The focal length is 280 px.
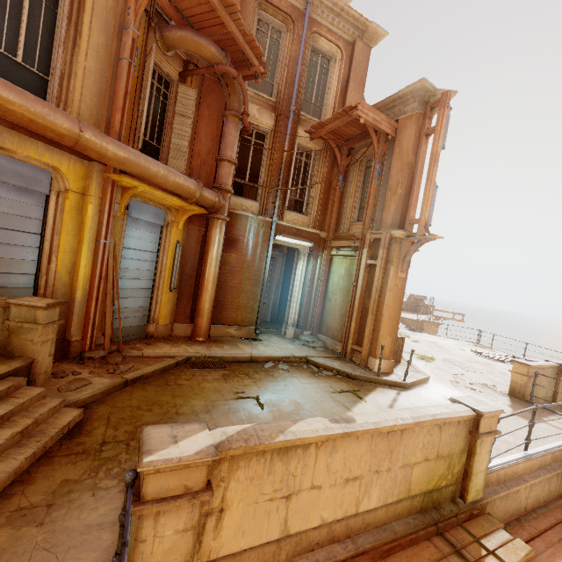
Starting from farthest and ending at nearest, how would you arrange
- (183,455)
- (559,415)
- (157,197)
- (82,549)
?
(559,415), (157,197), (82,549), (183,455)

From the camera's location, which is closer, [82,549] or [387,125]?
[82,549]

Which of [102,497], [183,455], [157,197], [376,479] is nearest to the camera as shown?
[183,455]

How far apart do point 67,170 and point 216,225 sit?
393 cm

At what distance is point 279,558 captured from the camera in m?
3.04

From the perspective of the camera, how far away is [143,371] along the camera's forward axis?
6.27m

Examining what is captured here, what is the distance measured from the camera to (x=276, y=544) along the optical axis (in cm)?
300

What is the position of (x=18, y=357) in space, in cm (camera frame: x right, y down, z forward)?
(-438, 128, 470)

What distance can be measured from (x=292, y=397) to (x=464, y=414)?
3453 mm

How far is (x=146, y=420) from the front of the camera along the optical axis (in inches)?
187

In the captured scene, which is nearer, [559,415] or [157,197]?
[157,197]

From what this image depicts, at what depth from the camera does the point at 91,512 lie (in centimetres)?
298

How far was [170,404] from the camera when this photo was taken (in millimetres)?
5375

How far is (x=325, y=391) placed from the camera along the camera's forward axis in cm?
720

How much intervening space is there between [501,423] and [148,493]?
8227 mm

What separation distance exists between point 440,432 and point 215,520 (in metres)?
3.29

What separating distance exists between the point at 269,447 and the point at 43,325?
14.6 feet

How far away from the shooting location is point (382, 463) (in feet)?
11.9

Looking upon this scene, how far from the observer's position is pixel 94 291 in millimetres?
6301

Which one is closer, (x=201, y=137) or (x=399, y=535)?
(x=399, y=535)

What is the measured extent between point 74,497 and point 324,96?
45.0 feet

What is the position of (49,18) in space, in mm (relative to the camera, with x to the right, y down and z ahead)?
(-4587, -5196, 5570)

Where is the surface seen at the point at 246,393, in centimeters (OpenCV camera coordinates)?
(-78, 254, 633)
